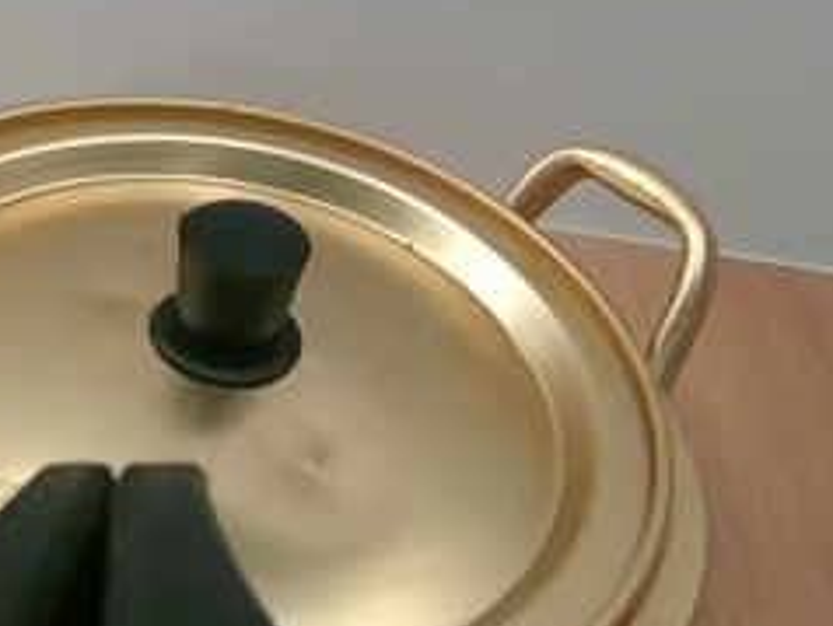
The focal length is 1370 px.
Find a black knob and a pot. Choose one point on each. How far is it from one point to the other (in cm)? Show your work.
Black knob: pixel (232, 292), depth: about 22.5 cm
Pot: pixel (638, 603), depth: about 21.1 cm
Offset across the image: about 7.9 cm
Depth offset = 22.5 - 21.1 = 1.4 cm
Total distance = sqrt(offset across the image^2 + depth offset^2) = sqrt(7.9^2 + 1.4^2) = 8.0 cm
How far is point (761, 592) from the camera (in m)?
0.31
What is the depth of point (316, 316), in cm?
25.5
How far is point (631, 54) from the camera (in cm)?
41.2
